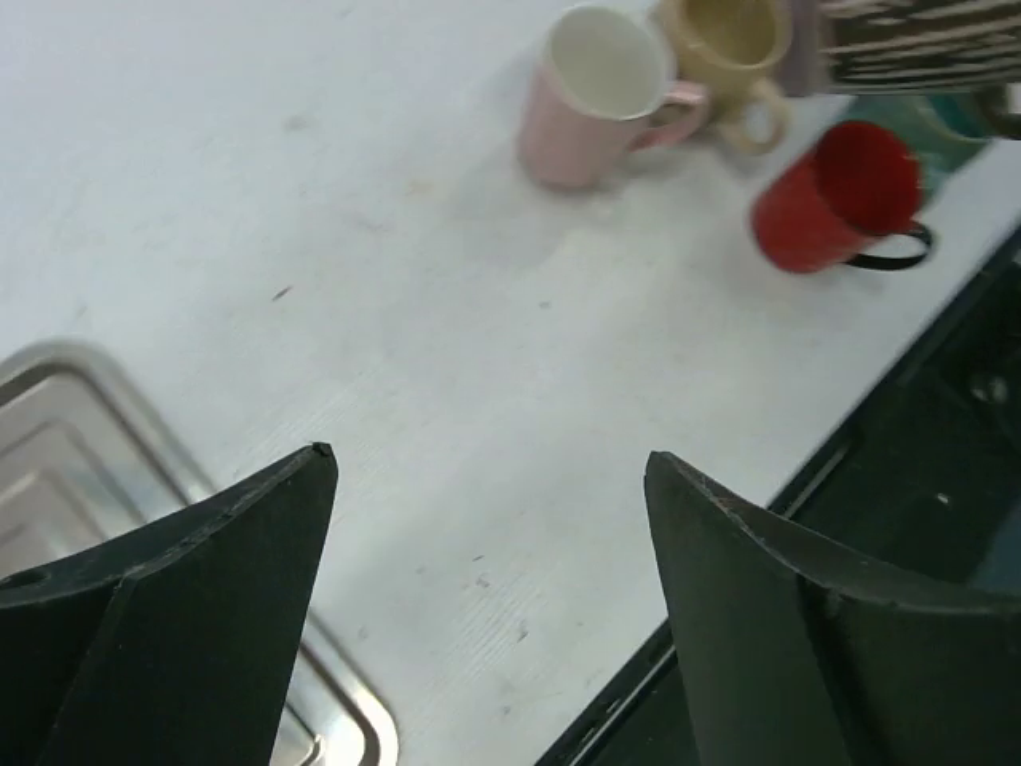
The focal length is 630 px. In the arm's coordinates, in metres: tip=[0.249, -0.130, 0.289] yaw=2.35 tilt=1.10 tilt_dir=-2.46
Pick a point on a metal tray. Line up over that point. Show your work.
Metal tray: pixel (93, 466)
Spot straight below the gripper: (424, 501)
Gap right in the image ≈ -0.205 m
Gap up in the image ≈ 0.016 m
Image right, in the arm's axes = (cos(yaw), sin(yaw)) = (cos(2.35), sin(2.35)) = (-0.703, 0.711)
Image up, in the arm's axes = (-sin(yaw), cos(yaw)) = (-0.711, -0.703)
Move = gap right * image right + gap up * image up = -0.205 * (-0.703, 0.711) + 0.016 * (-0.711, -0.703) = (0.133, -0.157) m
Target = tip + move = (0.249, -0.130) + (0.133, -0.157) = (0.382, -0.287) m
Distance to move = sqrt(0.133^2 + (-0.157)^2) = 0.206 m
Lined up before the move (within 0.02 m)? 0.206 >= 0.02, so no
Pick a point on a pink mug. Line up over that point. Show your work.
Pink mug: pixel (603, 75)
Spot straight below the gripper: (424, 501)
Gap right in the image ≈ 0.103 m
Gap up in the image ≈ 0.279 m
Image right, in the arm's axes = (cos(yaw), sin(yaw)) = (cos(2.35), sin(2.35)) = (-0.703, 0.711)
Image up, in the arm's axes = (-sin(yaw), cos(yaw)) = (-0.711, -0.703)
Move = gap right * image right + gap up * image up = 0.103 * (-0.703, 0.711) + 0.279 * (-0.711, -0.703) = (-0.271, -0.123) m
Target = tip + move = (0.249, -0.130) + (-0.271, -0.123) = (-0.022, -0.253) m
Distance to move = sqrt((-0.271)^2 + (-0.123)^2) = 0.298 m
Lined up before the move (within 0.02 m)? 0.298 >= 0.02, so no
